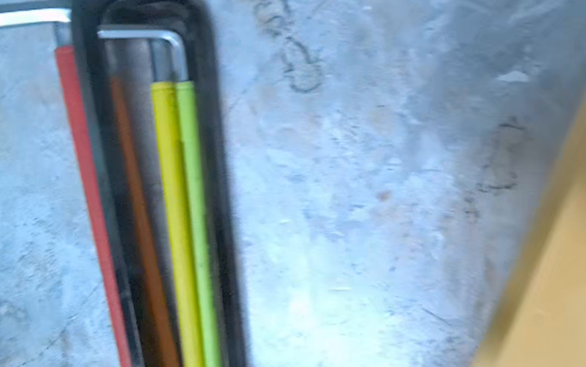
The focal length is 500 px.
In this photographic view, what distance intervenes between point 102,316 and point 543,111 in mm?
206

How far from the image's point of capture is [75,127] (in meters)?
0.224

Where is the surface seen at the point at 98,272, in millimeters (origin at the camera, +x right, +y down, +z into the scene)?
(-83, 36, 244)

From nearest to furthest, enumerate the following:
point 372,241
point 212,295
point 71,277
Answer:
point 372,241 → point 212,295 → point 71,277

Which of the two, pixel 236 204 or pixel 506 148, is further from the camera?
pixel 236 204

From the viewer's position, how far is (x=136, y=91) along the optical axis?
0.744 feet

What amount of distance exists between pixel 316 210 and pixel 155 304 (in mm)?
80

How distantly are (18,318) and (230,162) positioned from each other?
0.126m

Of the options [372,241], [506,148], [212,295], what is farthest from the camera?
[212,295]

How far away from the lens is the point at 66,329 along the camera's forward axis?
0.252 meters

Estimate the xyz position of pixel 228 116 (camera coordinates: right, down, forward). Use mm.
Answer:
(-25, -27, 216)

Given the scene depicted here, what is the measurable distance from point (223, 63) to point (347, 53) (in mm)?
53

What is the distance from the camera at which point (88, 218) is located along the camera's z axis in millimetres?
228

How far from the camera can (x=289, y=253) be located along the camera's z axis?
0.214 m

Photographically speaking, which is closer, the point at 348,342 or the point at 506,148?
the point at 506,148

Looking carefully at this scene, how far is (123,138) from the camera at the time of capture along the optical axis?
226 millimetres

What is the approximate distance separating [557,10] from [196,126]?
0.149m

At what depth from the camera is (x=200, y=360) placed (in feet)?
0.739

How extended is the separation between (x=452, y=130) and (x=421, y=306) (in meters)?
0.067

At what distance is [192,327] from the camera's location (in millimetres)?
224

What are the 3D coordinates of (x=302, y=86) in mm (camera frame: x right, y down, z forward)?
(5, -37, 205)

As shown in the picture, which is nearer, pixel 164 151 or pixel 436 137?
pixel 436 137

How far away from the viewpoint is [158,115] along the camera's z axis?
219mm
